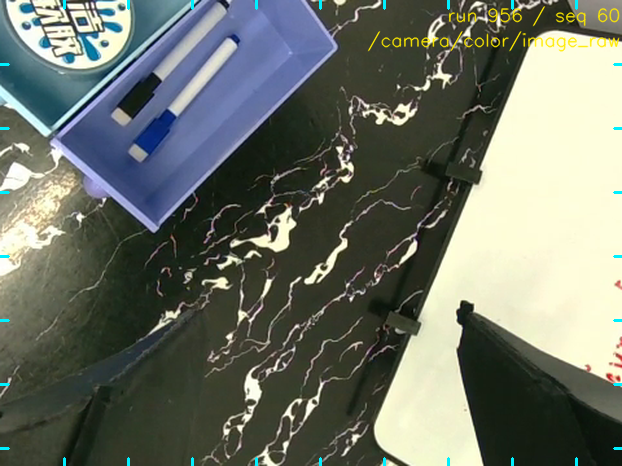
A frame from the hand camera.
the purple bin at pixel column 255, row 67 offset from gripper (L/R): left: 2.2 inches
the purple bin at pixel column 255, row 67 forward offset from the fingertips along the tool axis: 10.5 inches
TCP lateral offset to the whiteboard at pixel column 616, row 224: right: 9.0 inches
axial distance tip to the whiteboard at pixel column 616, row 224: 7.8 inches
